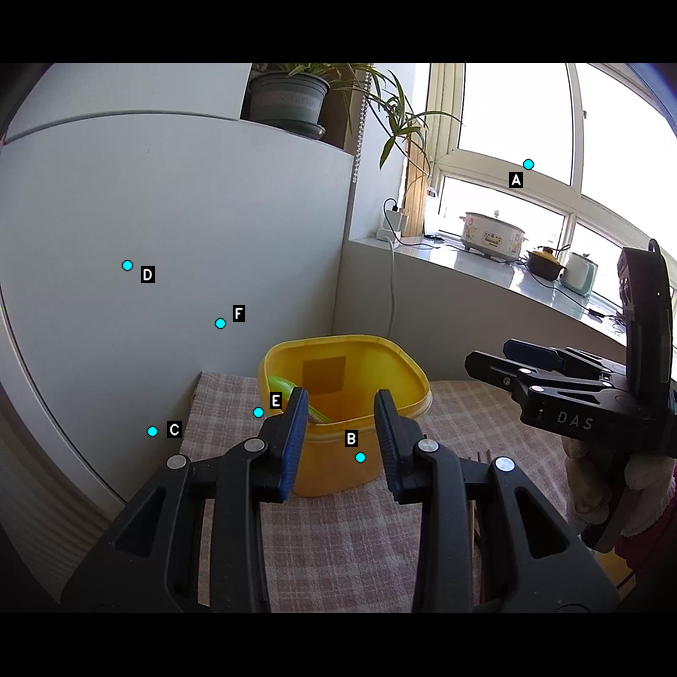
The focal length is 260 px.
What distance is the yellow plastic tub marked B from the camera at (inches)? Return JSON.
{"estimate_in": 8.1}
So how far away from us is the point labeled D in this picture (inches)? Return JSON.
{"estimate_in": 8.0}
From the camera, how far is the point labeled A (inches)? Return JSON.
{"estimate_in": 30.2}
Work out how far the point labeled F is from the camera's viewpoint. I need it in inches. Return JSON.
{"estimate_in": 14.1}
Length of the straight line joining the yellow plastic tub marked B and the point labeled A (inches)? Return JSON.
{"estimate_in": 52.4}
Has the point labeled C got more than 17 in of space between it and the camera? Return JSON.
{"estimate": false}
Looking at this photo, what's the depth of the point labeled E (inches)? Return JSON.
{"estimate_in": 13.2}
